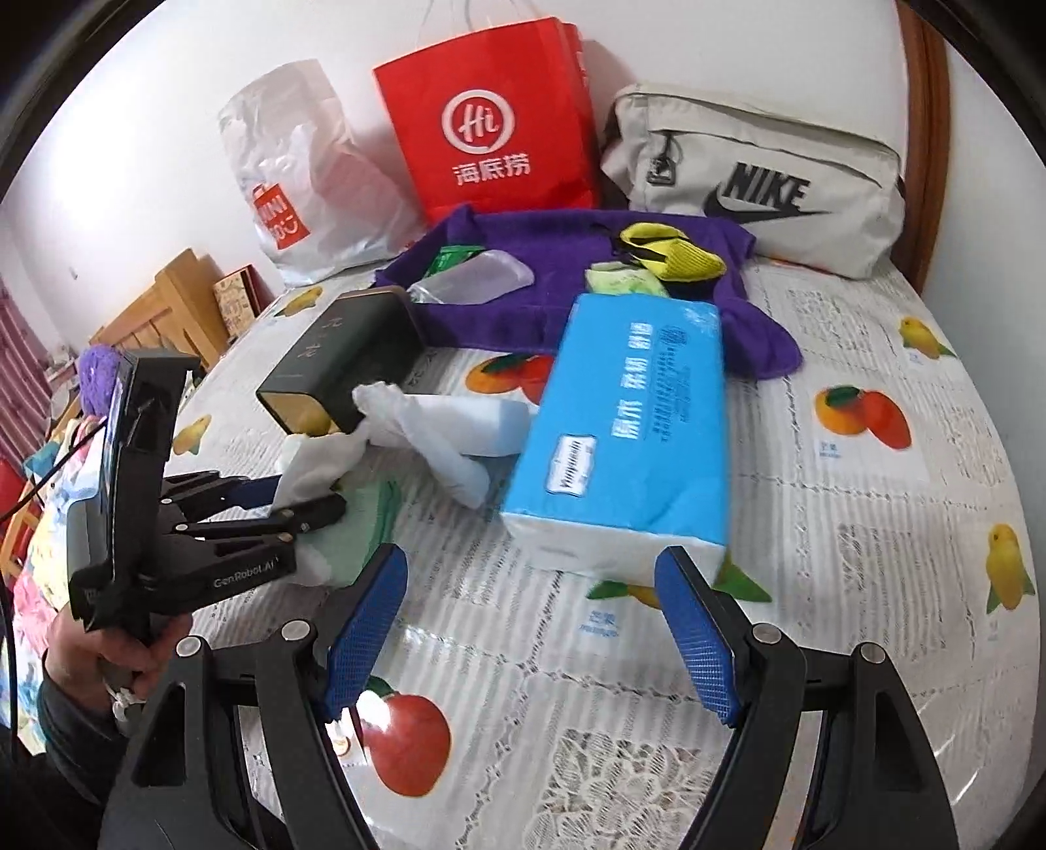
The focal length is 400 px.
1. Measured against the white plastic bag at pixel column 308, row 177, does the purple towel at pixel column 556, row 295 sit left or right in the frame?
Right
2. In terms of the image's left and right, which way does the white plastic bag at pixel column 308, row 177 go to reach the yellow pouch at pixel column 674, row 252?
Right
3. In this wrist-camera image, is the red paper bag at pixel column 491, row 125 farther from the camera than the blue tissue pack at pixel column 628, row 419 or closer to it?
Farther
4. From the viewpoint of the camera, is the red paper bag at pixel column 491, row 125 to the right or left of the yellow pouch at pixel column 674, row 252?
Left
